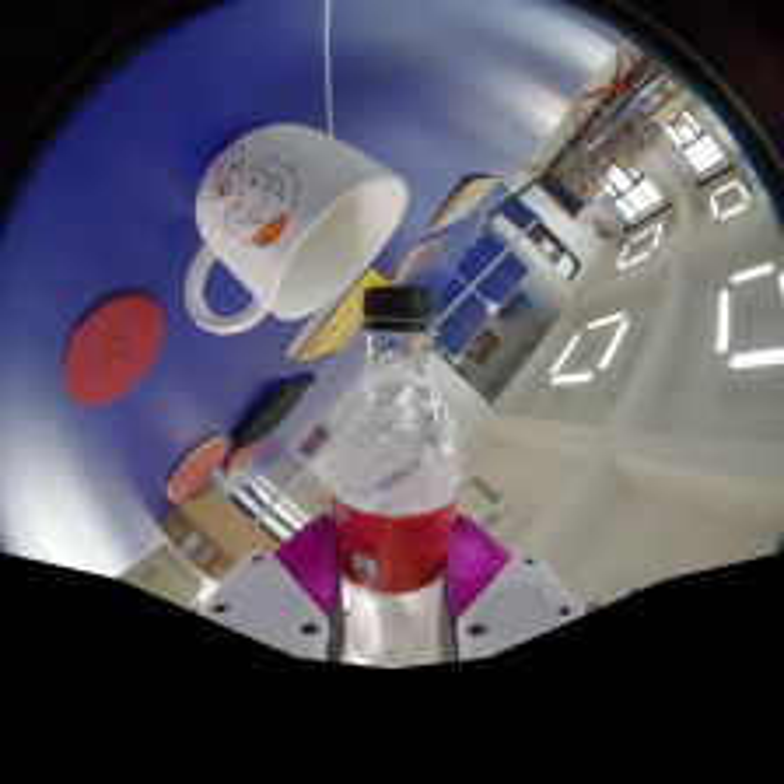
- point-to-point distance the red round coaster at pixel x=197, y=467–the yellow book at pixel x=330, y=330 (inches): 13.2
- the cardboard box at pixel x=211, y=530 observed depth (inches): 19.7
